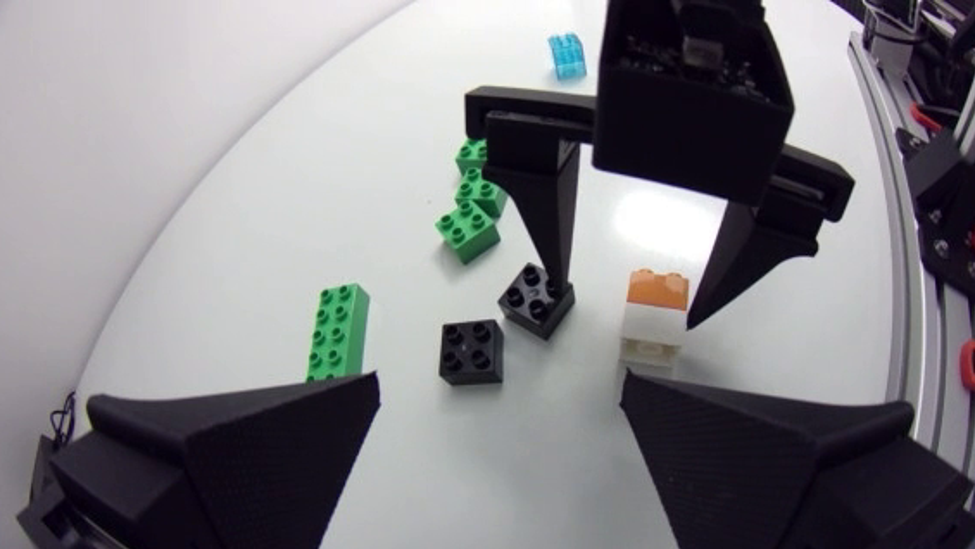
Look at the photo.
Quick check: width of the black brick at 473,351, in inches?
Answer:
approximately 1.3in
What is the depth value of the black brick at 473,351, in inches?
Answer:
approximately 8.1in
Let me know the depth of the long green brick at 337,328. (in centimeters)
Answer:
approximately 23.8cm
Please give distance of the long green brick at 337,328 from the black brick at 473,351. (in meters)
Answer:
approximately 0.097m
